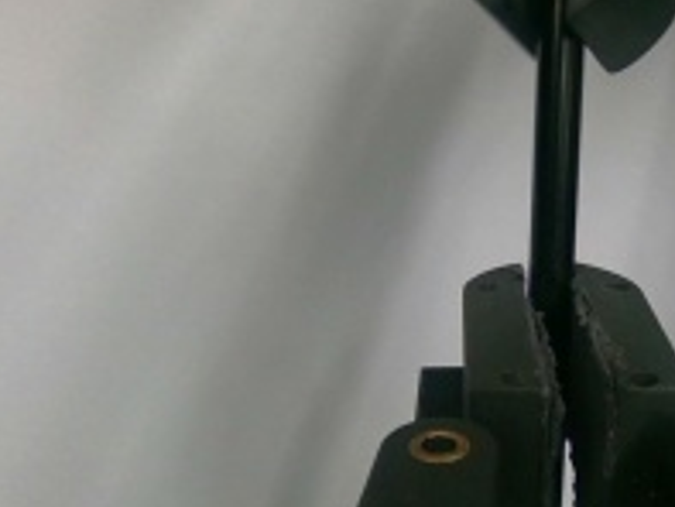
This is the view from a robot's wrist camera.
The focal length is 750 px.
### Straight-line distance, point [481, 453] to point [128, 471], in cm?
~14.3 centimeters.

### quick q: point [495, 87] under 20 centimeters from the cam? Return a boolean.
False

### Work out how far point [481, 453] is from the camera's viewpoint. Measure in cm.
~7.0 centimeters.

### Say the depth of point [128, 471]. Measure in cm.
~19.3 centimeters.

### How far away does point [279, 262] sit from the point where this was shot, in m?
~0.218 meters.

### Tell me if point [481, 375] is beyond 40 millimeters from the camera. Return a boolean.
True

